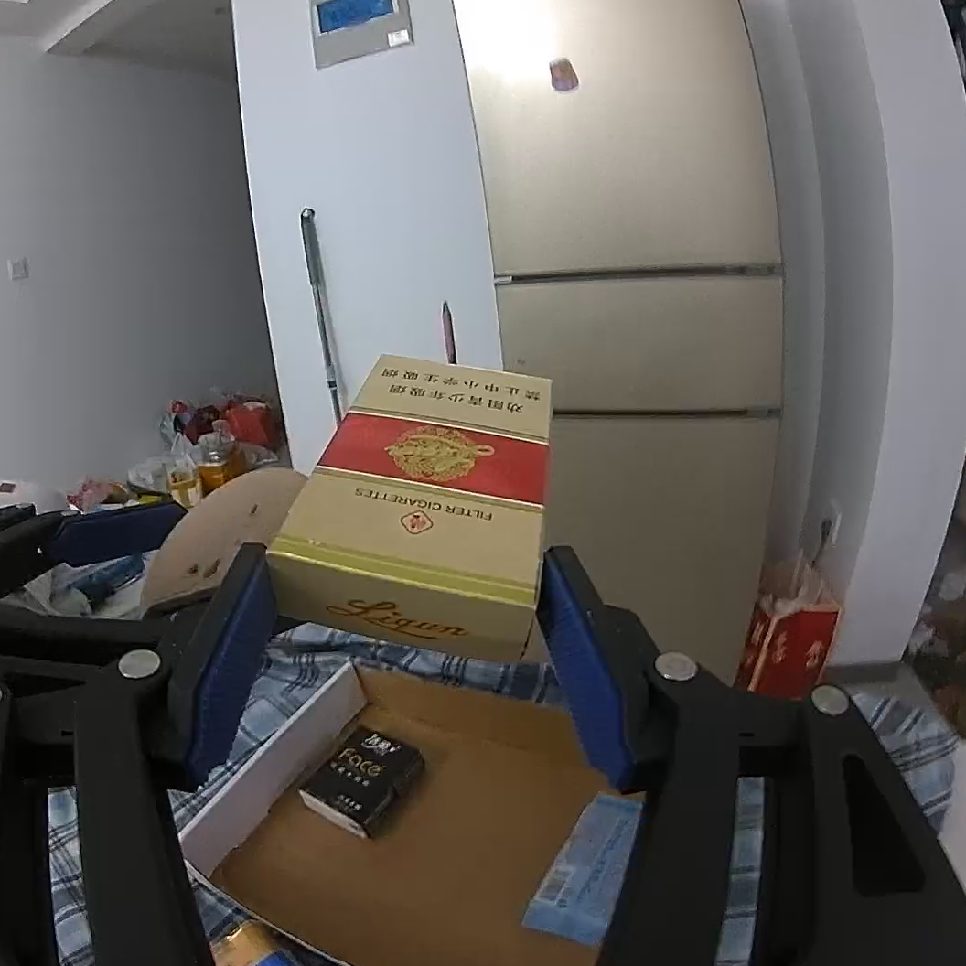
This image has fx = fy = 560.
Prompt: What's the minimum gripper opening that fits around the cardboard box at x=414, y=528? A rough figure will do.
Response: About 5 cm.

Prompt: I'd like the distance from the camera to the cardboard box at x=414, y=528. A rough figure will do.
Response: About 12 cm.

